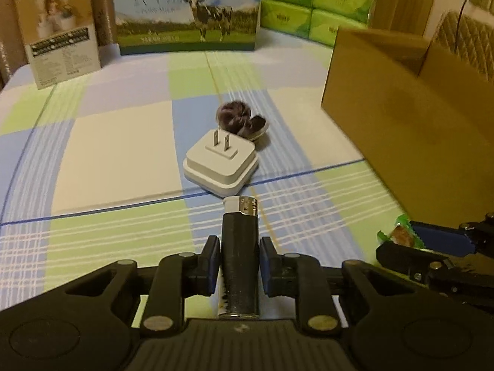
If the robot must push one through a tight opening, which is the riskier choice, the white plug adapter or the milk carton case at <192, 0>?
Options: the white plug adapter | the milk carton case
the milk carton case
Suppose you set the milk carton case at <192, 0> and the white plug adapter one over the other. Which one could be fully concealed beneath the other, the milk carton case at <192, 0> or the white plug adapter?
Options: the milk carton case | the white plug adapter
the white plug adapter
